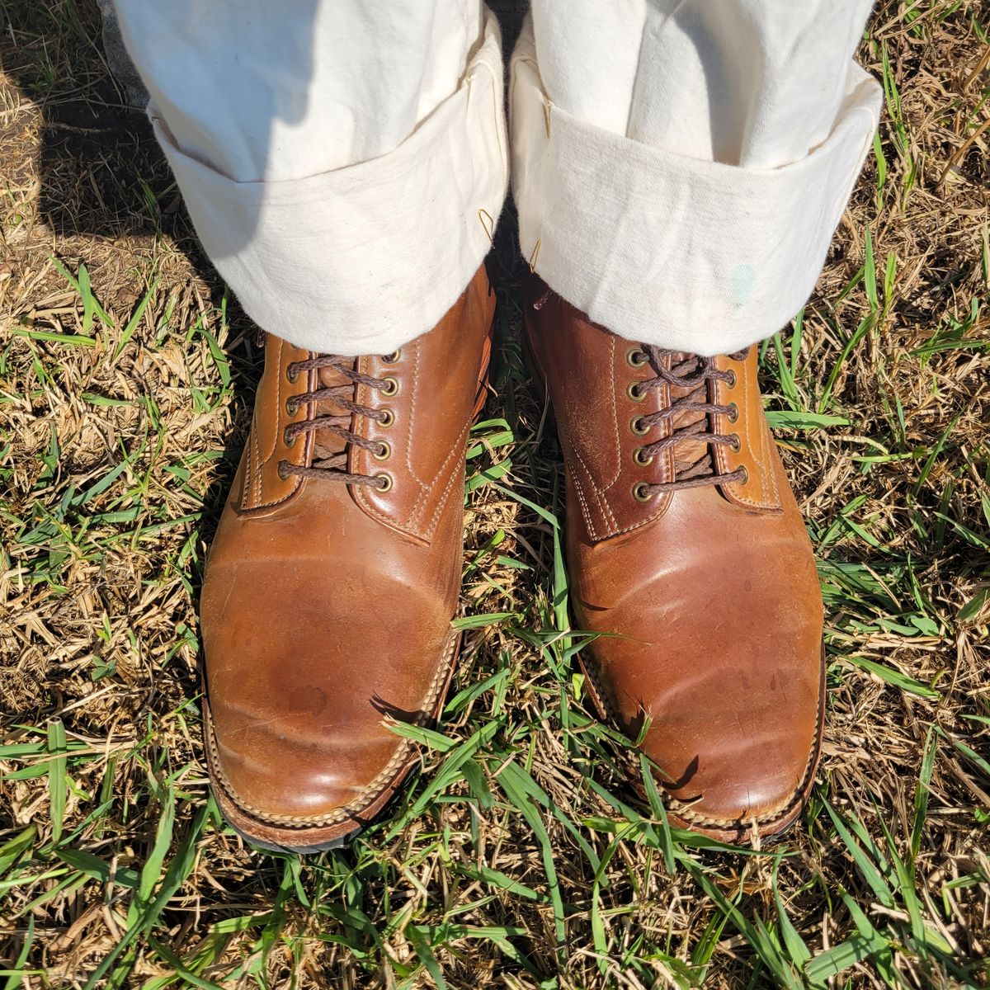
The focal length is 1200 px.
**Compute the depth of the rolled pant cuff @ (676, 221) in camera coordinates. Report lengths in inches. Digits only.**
17.1

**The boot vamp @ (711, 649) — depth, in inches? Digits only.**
19.9

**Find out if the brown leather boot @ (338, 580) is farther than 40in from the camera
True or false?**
False.

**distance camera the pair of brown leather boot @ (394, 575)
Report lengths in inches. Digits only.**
20.3

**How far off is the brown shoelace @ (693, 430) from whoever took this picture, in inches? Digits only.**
20.5

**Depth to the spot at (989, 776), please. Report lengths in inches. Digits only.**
21.2

